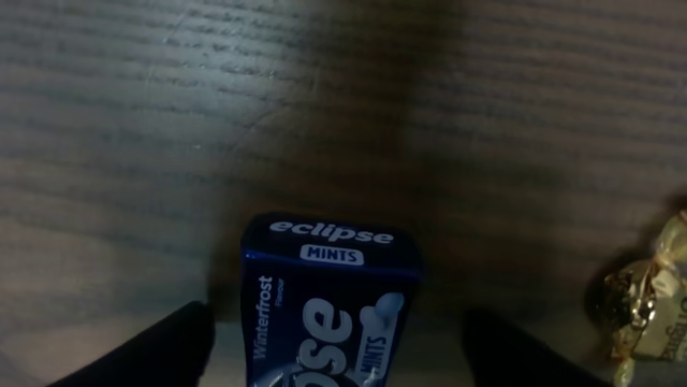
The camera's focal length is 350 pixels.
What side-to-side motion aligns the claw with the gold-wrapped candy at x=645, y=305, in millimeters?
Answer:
76mm right
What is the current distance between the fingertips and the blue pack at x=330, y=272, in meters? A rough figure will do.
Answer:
0.03m
